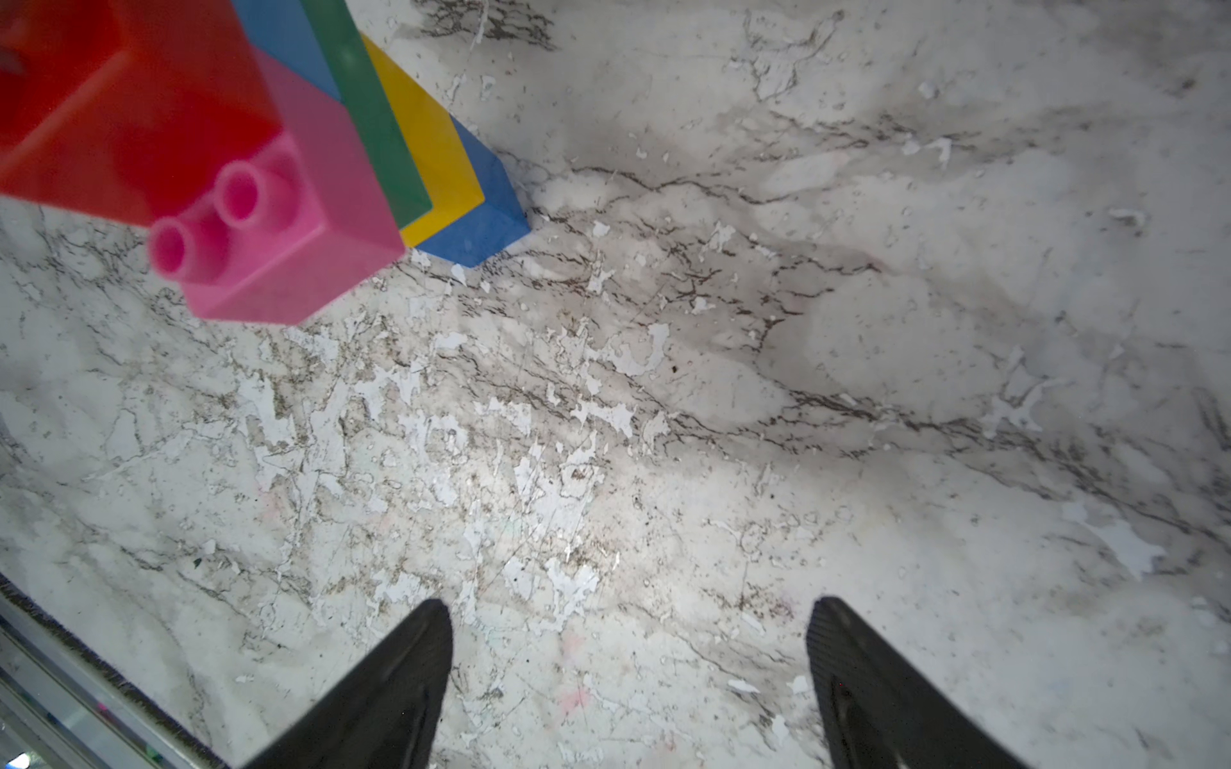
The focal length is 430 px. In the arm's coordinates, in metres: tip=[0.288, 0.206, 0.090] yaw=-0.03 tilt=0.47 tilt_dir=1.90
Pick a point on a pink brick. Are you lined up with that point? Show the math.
Pink brick: pixel (288, 233)
Spot straight below the gripper: (656, 508)
Gap right in the picture ≈ -0.044 m
Gap up in the picture ≈ 0.072 m
Picture right, in the arm's axes = (cos(yaw), sin(yaw)) = (cos(-0.03), sin(-0.03)) = (1.000, -0.030)
Picture up, in the arm's axes = (-sin(yaw), cos(yaw)) = (0.030, 1.000)
Move = gap right × picture right + gap up × picture up = -0.044 × (1.000, -0.030) + 0.072 × (0.030, 1.000) = (-0.042, 0.073) m
New position = tip + move = (0.288, 0.206) + (-0.042, 0.073) = (0.246, 0.279) m
Distance to move = √((-0.042)² + 0.073²) = 0.084 m
Lined up (within 0.02 m)? 0.084 ≥ 0.02, so no
